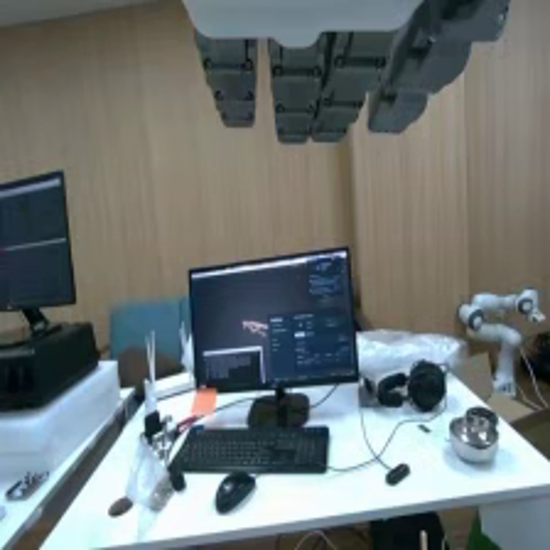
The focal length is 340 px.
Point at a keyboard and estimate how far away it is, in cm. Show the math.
Location: (232, 450)
Edge pixels: (180, 450), (327, 450)
Span in the image = 327 − 180 = 147 px
Physical span ≈ 43.6 cm
Distance from the camera = focal length × physical span ÷ span in the image = 340 × 43.6 ÷ 147 = 100.8 cm
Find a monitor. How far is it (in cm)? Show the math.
Location: (276, 322)
Edge pixels: (195, 337), (352, 326)
Span in the image = √((352 − 195)² + (337 − 326)²) = 157 px
Physical span ≈ 52.5 cm
Distance from the camera = focal length × physical span ÷ span in the image = 340 × 52.5 ÷ 157 = 113.7 cm
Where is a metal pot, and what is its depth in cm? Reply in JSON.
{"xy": [472, 438], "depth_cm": 83.8}
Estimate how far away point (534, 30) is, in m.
2.745
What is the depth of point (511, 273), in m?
2.882
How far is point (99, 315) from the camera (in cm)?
278.4
